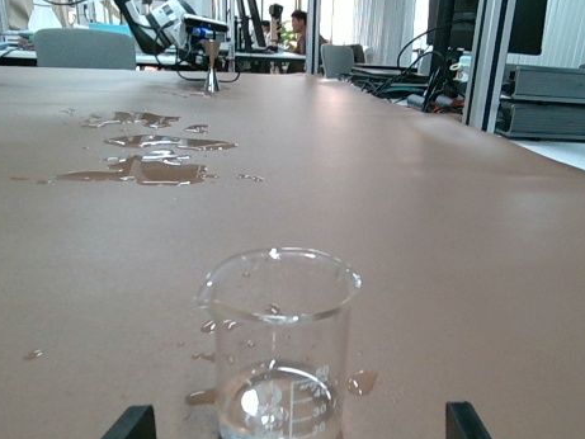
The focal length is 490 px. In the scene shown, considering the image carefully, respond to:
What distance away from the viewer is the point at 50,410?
18.9cm

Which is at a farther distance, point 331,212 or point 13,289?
point 331,212

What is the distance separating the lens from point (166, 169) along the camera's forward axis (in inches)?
20.25

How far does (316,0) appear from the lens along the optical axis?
174.0 cm

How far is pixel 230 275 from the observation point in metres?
0.200

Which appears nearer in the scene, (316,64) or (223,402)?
(223,402)

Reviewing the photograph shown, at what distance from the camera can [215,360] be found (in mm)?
213

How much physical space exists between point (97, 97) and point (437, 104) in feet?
2.397

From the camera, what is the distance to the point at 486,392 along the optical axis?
19.8 cm

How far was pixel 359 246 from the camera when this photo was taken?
340 mm

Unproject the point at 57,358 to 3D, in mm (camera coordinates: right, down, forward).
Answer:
(-101, 60, 219)

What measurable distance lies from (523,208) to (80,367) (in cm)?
37.5

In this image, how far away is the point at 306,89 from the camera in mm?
1335

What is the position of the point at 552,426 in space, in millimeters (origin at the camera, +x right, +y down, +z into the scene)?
(101, 81, 179)

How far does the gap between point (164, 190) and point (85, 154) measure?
17.3cm

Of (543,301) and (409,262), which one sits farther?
(409,262)

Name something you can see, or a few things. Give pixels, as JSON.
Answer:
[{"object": "beaker", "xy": [278, 354]}]

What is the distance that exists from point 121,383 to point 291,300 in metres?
0.077
